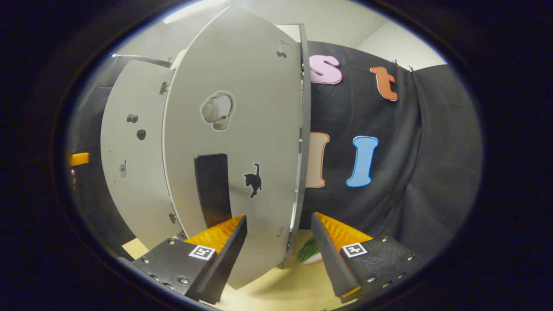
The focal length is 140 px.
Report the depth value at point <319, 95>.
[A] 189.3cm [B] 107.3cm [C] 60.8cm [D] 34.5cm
[C]
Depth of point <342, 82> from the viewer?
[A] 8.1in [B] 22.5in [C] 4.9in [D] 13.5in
[B]
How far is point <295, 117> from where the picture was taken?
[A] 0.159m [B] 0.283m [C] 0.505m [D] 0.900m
[B]
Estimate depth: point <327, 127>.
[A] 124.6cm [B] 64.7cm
[B]
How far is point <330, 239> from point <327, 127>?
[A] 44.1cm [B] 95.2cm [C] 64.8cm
[C]
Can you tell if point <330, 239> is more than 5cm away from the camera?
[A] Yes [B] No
[A]
